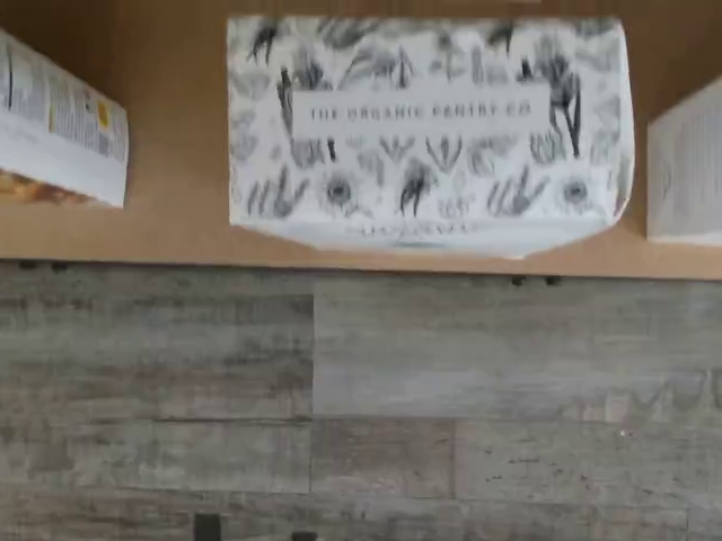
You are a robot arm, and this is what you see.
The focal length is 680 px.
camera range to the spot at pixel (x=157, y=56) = 16 inches
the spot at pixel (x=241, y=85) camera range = 8 inches
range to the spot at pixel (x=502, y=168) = 8 inches
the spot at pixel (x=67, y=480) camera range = 19 inches
